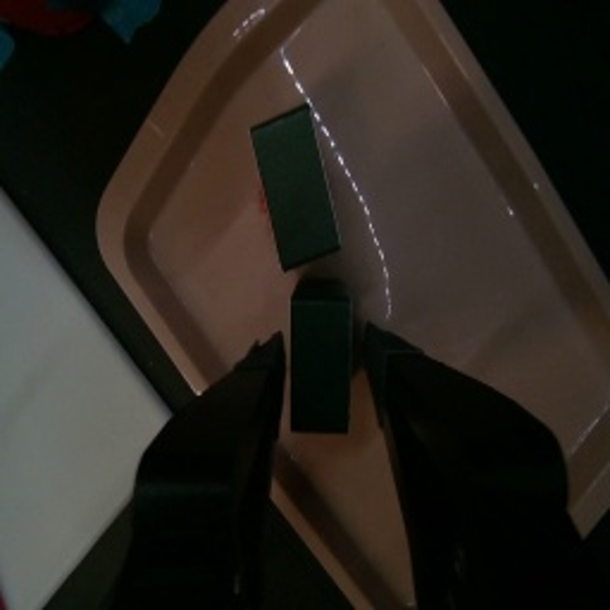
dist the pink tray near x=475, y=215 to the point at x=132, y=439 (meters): 0.162
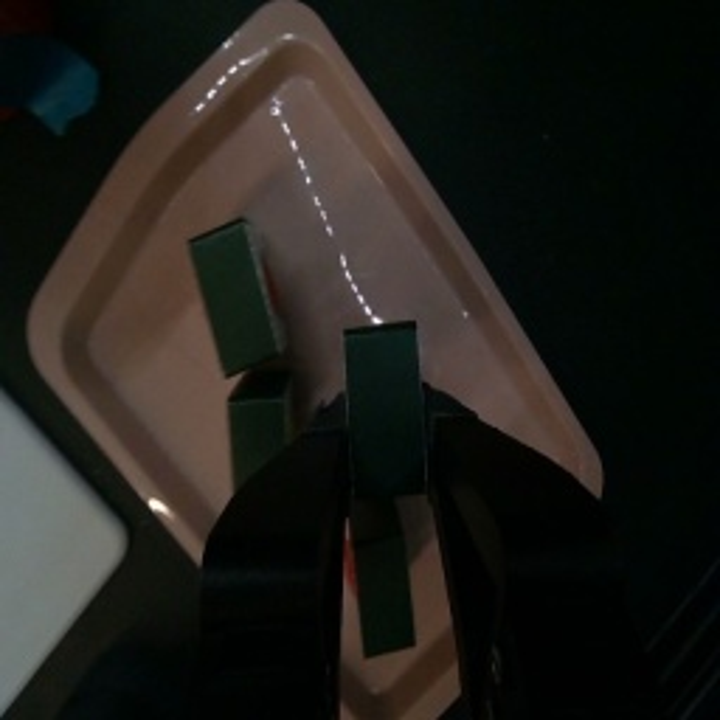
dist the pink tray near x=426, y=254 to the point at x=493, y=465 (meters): 0.103
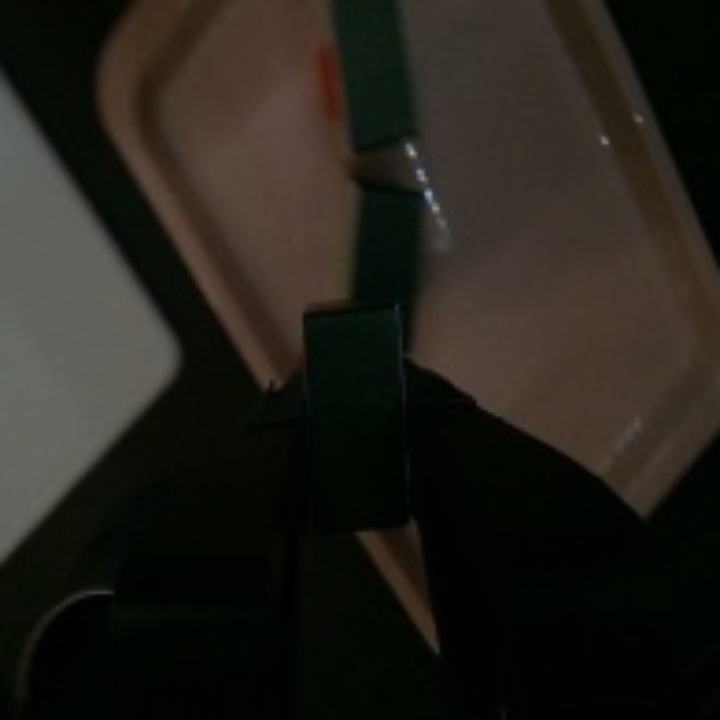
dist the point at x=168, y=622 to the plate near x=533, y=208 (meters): 0.171
